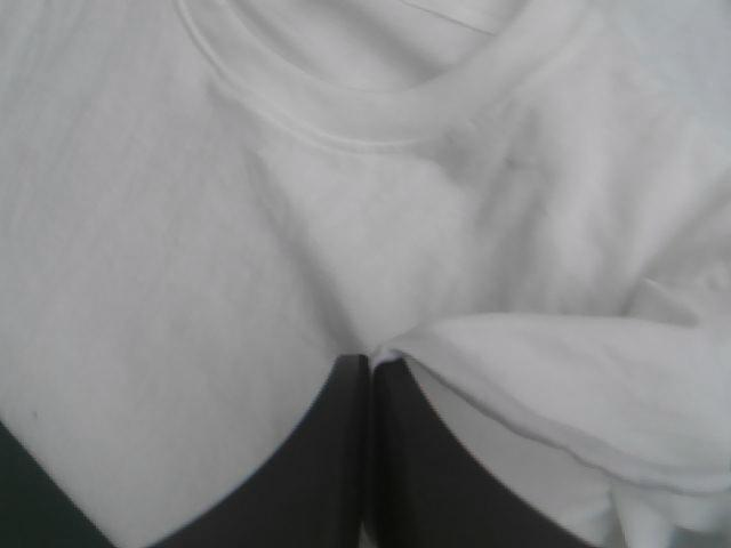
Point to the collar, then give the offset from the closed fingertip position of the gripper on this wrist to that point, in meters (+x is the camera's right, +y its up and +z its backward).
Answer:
[377,127], offset (0.004, 0.079, -0.096)

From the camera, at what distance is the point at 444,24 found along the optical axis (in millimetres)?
216

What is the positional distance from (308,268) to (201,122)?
0.077 meters

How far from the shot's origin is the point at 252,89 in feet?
0.755

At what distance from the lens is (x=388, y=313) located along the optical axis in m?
0.206

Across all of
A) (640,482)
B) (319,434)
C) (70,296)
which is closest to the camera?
(319,434)

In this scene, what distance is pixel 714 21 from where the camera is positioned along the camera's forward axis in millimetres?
193

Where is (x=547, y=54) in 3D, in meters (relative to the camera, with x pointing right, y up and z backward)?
(0.066, 0.069, -0.203)

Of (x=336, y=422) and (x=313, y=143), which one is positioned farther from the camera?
(x=313, y=143)

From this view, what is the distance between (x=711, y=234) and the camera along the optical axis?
18.3cm

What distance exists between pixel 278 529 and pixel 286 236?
0.537ft

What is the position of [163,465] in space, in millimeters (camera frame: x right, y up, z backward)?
(-77, -83, -217)

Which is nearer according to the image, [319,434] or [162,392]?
[319,434]

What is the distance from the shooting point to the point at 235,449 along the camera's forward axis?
0.700 ft

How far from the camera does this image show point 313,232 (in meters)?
0.218

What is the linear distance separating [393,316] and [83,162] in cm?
14.8

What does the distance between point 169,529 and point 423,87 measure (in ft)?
0.629

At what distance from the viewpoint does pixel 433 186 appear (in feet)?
0.692
